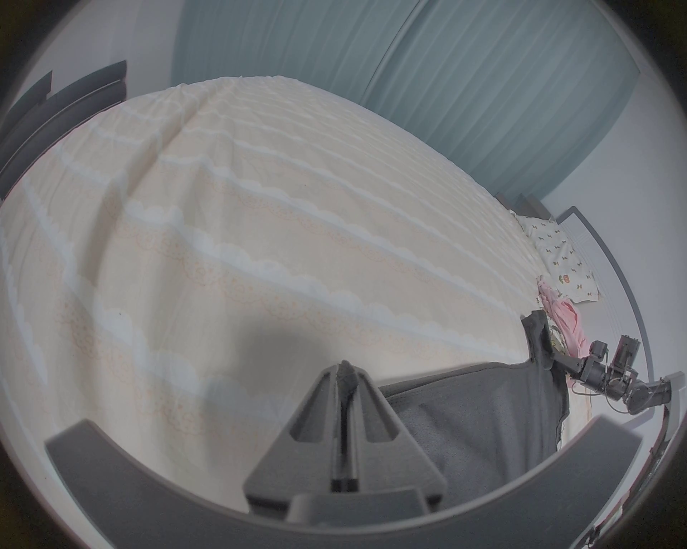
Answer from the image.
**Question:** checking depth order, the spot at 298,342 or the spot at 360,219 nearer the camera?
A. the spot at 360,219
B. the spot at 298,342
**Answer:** B. the spot at 298,342

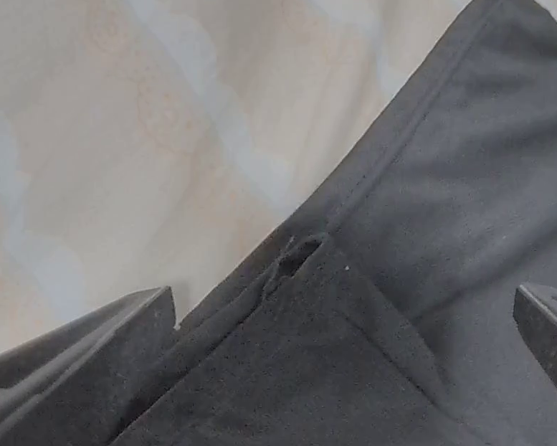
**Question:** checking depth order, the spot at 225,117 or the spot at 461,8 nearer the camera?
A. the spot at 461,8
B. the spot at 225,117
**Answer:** B. the spot at 225,117

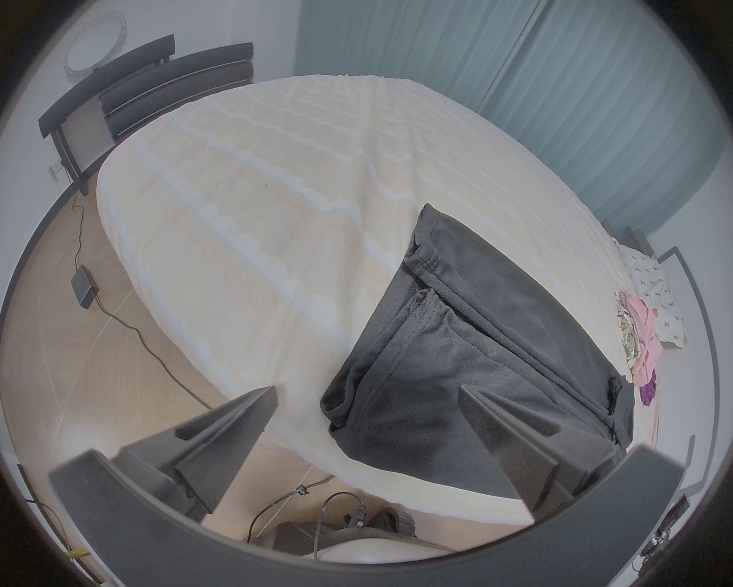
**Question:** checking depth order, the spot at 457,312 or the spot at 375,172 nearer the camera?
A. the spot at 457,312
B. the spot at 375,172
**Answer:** A. the spot at 457,312

